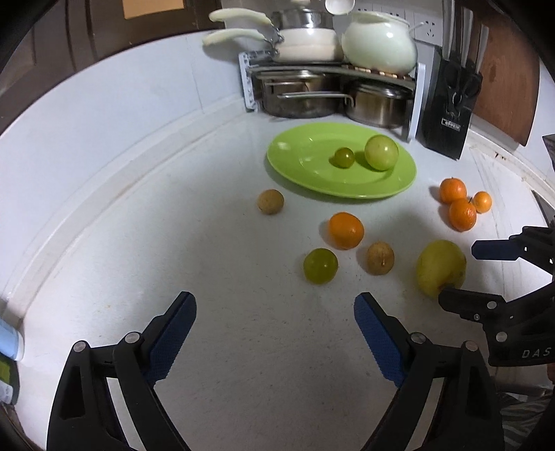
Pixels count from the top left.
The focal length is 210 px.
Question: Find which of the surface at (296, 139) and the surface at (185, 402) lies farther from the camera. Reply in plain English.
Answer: Of the surface at (296, 139) and the surface at (185, 402), the one farther from the camera is the surface at (296, 139).

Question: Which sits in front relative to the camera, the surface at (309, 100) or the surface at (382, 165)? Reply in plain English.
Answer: Of the surface at (309, 100) and the surface at (382, 165), nearest the camera position is the surface at (382, 165).

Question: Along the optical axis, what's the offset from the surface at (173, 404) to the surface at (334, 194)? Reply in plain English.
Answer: Relative to the surface at (173, 404), the surface at (334, 194) is further back by 10.6 cm.

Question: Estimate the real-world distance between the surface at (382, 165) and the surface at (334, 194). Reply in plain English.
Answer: The surface at (382, 165) and the surface at (334, 194) sit about 9.9 cm from each other.

